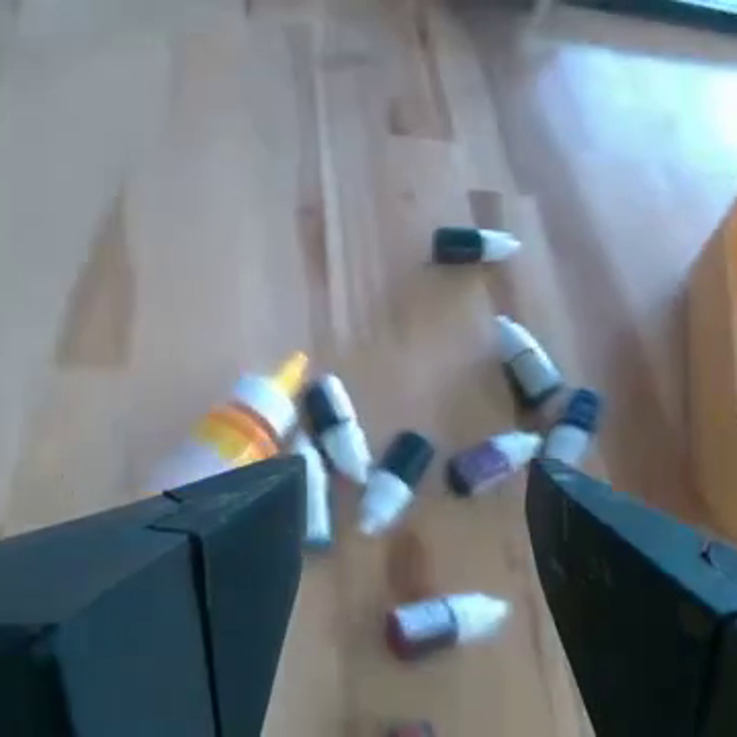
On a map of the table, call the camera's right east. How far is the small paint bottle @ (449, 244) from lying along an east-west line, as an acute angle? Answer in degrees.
7
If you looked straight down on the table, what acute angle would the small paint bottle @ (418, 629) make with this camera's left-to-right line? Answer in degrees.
13
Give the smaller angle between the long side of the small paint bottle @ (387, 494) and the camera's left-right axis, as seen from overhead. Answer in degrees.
63
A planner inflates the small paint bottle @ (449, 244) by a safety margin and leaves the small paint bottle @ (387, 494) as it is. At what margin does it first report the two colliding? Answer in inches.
4.5
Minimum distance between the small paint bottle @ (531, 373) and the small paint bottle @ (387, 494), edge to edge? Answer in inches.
2.5
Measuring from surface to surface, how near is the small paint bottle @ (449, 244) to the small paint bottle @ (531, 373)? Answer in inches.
1.6
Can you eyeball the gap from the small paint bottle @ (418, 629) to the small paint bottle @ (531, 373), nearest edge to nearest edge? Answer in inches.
3.9
